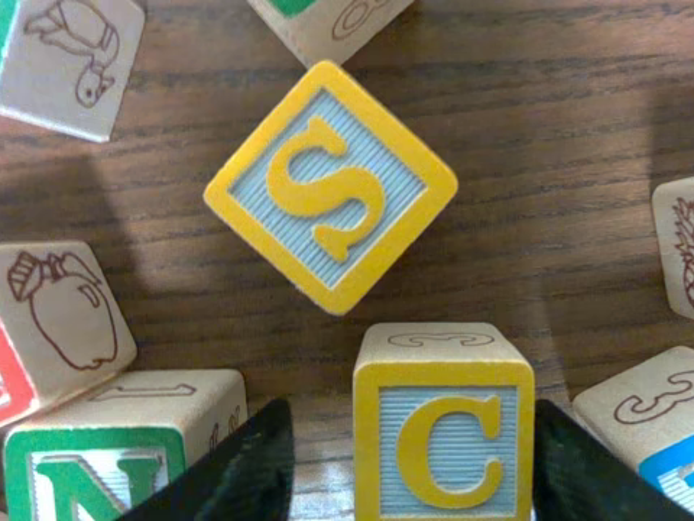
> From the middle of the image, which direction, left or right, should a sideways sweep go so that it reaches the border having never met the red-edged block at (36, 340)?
right
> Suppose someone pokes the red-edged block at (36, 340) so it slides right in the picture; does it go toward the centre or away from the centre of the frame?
toward the centre
